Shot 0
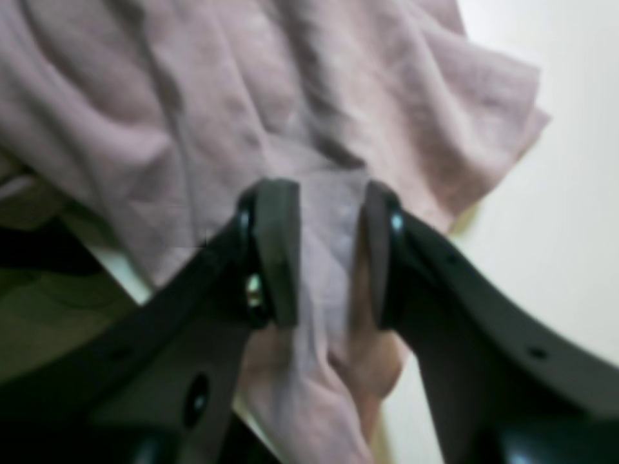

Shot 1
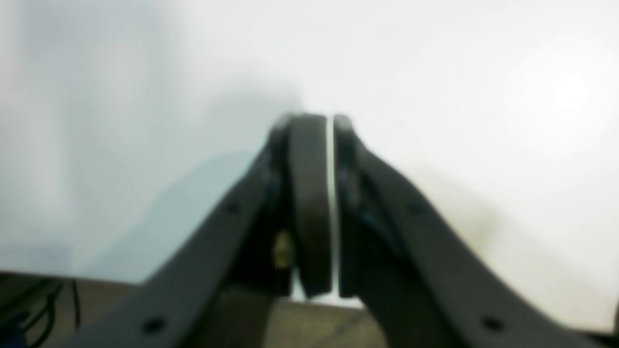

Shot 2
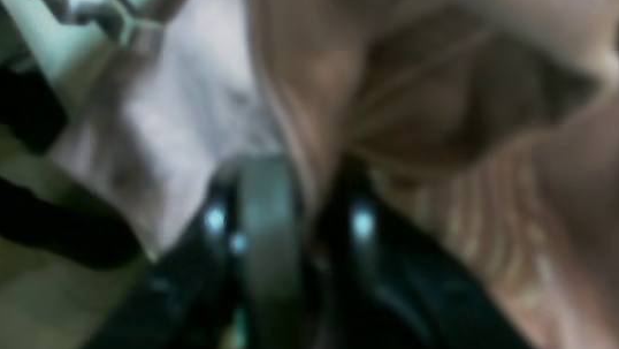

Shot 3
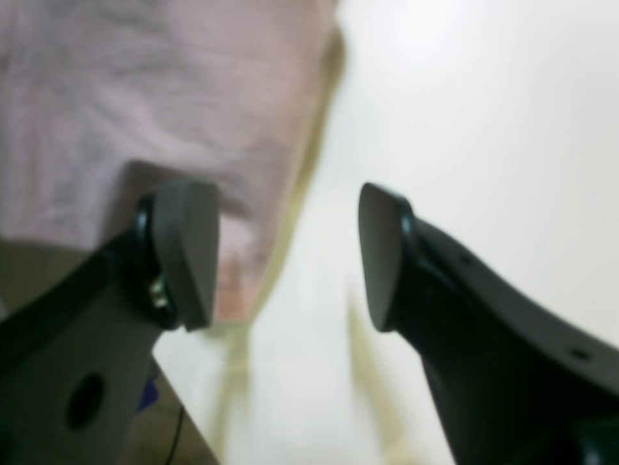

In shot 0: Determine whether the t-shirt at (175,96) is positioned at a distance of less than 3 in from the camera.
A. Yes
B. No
B.
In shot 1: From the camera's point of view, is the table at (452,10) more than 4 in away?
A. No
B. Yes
B.
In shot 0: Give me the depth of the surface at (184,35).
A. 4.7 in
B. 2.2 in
A.
